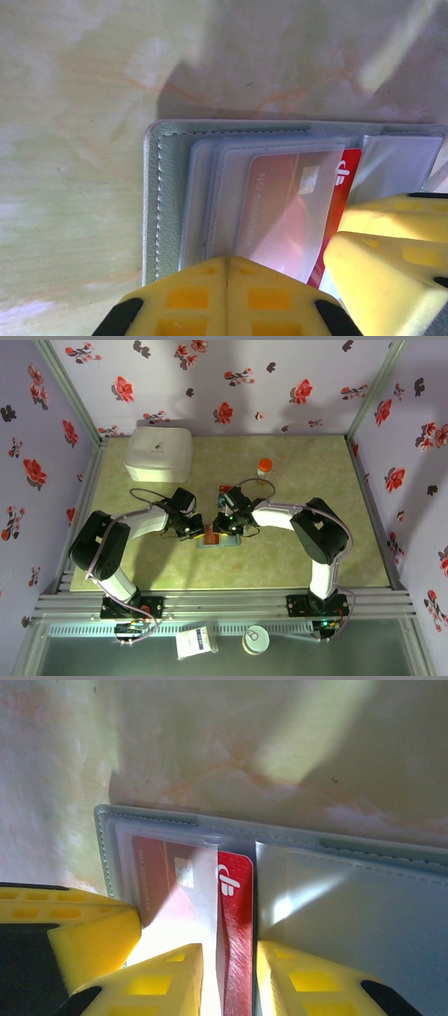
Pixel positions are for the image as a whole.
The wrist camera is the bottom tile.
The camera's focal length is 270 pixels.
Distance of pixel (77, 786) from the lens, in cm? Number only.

13.7

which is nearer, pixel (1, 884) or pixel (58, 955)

pixel (58, 955)

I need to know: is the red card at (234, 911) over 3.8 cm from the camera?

yep

